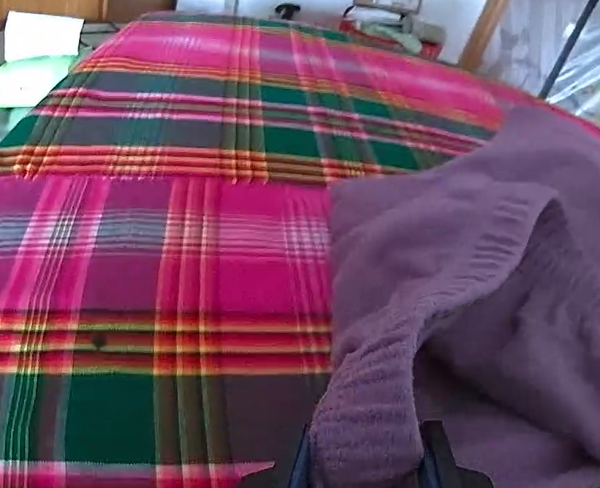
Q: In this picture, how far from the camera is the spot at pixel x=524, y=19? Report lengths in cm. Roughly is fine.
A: 145 cm.
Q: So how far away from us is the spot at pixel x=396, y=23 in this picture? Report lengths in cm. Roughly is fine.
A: 116 cm.
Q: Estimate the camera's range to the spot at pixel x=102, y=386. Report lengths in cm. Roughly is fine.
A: 16 cm.
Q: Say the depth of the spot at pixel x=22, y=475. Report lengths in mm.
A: 124 mm.
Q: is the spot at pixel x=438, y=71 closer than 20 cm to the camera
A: No.
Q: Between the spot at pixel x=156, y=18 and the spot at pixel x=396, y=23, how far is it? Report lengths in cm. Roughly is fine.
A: 88 cm.
